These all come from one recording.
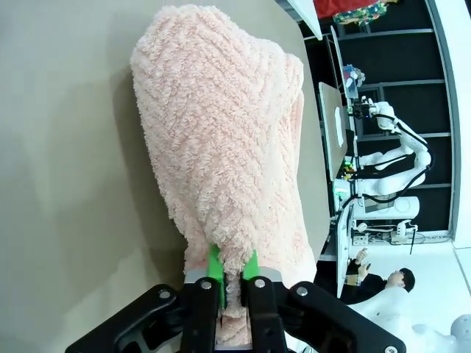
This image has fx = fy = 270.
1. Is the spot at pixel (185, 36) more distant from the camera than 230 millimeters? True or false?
false
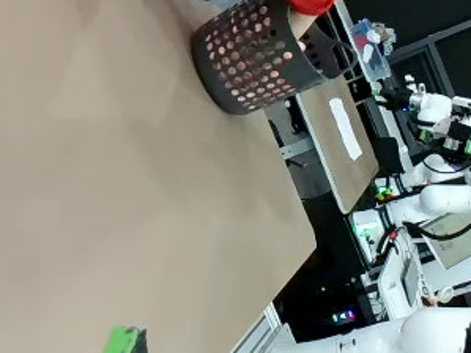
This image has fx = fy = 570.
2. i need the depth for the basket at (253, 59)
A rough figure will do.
943 millimeters
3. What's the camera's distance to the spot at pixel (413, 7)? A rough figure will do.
4577 millimeters
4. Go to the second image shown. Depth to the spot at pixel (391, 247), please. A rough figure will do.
2413 millimeters
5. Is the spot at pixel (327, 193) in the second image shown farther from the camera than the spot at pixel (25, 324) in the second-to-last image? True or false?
true
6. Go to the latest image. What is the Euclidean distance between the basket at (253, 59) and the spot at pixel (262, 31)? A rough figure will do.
51 millimeters
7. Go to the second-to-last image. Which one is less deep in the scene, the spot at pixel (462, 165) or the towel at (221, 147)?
the towel at (221, 147)
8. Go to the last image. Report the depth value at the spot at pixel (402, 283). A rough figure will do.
2422 millimeters
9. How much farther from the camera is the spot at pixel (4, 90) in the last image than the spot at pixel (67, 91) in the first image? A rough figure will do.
430 millimeters
